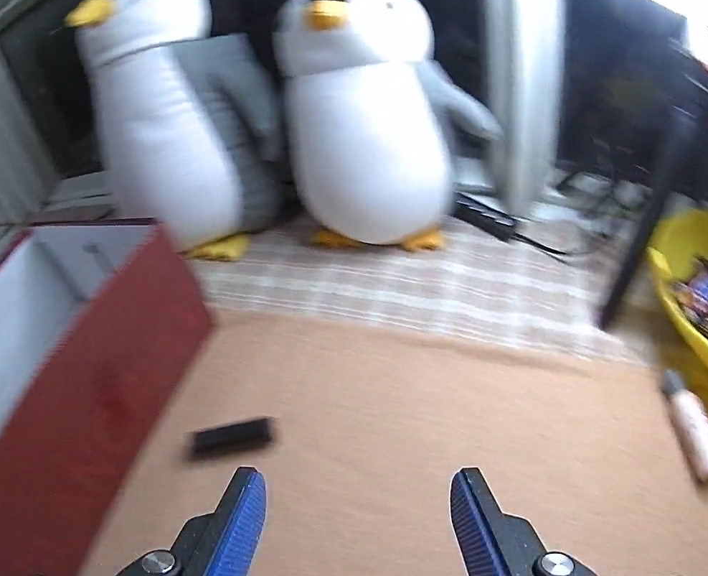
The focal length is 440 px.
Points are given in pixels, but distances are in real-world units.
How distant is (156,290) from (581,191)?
35.8cm

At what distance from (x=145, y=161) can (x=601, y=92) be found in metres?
0.37

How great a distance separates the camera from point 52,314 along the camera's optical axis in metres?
0.36

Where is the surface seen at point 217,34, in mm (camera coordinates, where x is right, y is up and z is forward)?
(-110, 214, 312)

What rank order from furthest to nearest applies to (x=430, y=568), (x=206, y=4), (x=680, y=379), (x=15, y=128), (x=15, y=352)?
1. (x=15, y=128)
2. (x=15, y=352)
3. (x=206, y=4)
4. (x=680, y=379)
5. (x=430, y=568)

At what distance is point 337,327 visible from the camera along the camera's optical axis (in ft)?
1.01

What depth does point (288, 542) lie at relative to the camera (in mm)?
206

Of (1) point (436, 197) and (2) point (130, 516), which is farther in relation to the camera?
(1) point (436, 197)

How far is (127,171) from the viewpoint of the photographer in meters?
0.34

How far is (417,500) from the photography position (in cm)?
21.4

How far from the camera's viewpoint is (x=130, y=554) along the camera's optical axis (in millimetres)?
206

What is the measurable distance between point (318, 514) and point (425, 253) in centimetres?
21.8

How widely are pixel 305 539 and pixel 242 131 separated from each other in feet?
1.01

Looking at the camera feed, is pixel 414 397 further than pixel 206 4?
No

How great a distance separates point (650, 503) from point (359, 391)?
0.19 meters

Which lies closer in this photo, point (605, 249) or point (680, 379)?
point (680, 379)

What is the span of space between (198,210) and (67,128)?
1.314 feet

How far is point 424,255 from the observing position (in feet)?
1.16

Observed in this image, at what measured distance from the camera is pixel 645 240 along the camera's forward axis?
9.51 inches

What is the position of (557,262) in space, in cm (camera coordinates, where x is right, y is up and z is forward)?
(16.2, 2.5, 32.9)

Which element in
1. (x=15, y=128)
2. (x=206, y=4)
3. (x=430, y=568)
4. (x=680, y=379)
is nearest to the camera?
(x=430, y=568)

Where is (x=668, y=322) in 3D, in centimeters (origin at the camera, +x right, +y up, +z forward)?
(23.4, -1.5, 27.0)

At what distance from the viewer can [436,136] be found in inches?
11.84
